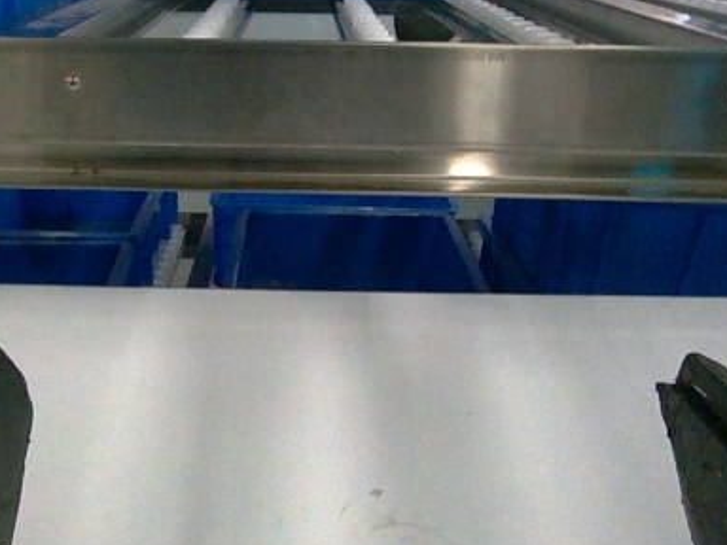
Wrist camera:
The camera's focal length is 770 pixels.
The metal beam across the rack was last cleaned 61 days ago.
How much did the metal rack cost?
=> I can't tell the rack's price from the photo.
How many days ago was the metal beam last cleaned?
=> 61 days ago
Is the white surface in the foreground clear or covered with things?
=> Clear, with a few small marks
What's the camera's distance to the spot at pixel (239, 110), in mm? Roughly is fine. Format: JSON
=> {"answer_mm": 474}
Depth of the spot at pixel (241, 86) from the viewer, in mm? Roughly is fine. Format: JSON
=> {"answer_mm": 466}
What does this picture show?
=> A plain white surface lies in front of a shiny metal rack, with blue plastic bins behind it and dark gripper fingers at the sides.
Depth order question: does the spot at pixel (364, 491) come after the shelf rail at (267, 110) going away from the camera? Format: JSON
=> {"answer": false}
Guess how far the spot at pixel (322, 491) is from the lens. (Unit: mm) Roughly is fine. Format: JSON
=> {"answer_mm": 411}
